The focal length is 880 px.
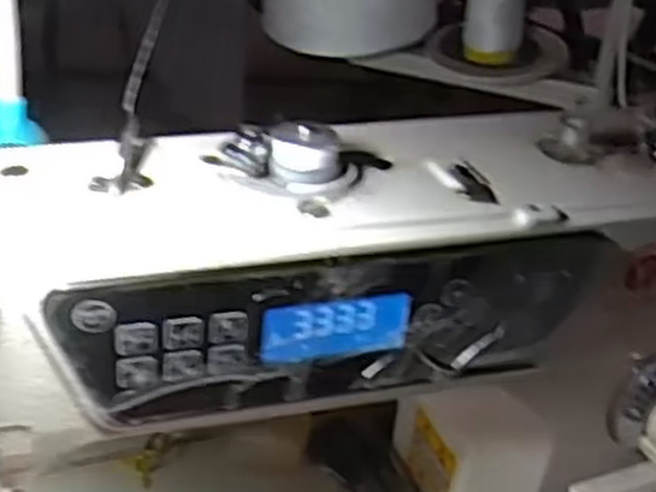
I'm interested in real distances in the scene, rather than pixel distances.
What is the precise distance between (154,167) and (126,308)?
6.4 centimetres

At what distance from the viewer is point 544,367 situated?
1.233 feet

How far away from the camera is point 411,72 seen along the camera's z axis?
762 millimetres

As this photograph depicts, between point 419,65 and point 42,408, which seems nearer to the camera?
point 42,408

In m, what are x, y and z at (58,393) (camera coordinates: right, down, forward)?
(-0.093, 0.051, 0.300)

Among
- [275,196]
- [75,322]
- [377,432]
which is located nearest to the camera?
[75,322]

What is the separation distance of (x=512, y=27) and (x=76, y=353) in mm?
551

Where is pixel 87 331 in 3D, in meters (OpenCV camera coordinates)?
(-0.078, 0.028, 0.284)

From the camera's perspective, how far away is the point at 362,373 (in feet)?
1.11

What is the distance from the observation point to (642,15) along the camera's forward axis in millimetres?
2599

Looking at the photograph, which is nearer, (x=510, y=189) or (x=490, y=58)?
(x=510, y=189)

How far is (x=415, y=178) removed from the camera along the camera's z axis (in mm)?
346

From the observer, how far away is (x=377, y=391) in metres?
0.34

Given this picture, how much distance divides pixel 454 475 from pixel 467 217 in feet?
0.54

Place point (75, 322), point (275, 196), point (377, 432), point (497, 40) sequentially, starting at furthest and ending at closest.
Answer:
1. point (497, 40)
2. point (377, 432)
3. point (275, 196)
4. point (75, 322)

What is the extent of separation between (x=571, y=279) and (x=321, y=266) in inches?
4.30

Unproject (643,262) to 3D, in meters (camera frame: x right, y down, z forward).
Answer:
(0.132, 0.007, 0.368)

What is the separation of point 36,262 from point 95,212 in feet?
0.10

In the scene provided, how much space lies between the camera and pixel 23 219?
11.54 inches

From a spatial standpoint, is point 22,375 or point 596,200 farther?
point 596,200

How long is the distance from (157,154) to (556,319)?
0.17 meters

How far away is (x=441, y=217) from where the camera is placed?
0.33 meters

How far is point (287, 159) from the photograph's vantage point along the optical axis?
331mm
